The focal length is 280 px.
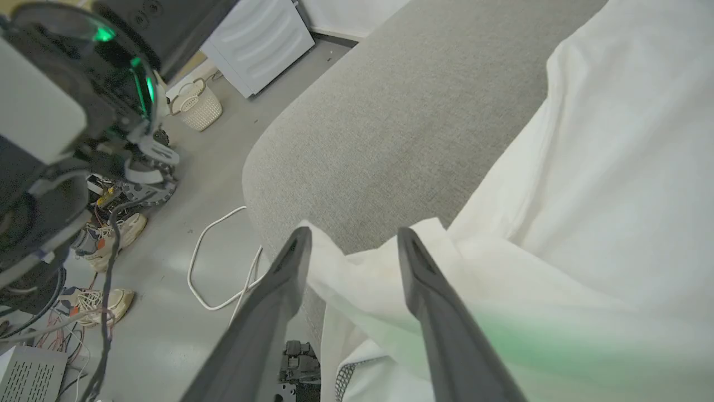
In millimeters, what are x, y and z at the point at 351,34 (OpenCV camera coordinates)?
(-14, -653, 1088)

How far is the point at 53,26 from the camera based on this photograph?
3.09 inches

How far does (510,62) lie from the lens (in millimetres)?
217

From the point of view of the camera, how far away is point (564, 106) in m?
0.171

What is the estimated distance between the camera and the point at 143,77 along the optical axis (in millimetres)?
102

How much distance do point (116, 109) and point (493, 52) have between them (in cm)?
26.2

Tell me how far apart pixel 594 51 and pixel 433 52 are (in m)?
0.133

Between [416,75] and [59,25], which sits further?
[416,75]

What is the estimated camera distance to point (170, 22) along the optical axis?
0.102m

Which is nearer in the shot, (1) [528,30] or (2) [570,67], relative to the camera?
(2) [570,67]

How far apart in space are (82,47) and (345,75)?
0.876 ft

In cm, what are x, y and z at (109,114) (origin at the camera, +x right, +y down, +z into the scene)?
(-8.6, -3.0, 9.3)

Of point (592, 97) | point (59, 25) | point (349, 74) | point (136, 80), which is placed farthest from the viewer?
point (349, 74)

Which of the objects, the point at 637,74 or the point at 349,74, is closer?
the point at 637,74

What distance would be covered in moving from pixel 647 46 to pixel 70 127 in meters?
0.299

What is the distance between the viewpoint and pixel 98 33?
8.7cm

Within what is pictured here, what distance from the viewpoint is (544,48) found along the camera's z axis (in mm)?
209

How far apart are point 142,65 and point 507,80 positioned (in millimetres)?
230

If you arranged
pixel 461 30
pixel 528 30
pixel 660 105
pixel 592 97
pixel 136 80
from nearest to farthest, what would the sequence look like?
1. pixel 136 80
2. pixel 660 105
3. pixel 592 97
4. pixel 528 30
5. pixel 461 30

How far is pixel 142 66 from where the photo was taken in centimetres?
10.0

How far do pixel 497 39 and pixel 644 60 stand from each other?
0.110m

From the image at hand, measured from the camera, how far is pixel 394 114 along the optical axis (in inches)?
9.71

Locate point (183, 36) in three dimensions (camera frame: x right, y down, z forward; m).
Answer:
(-0.068, -0.065, 0.108)
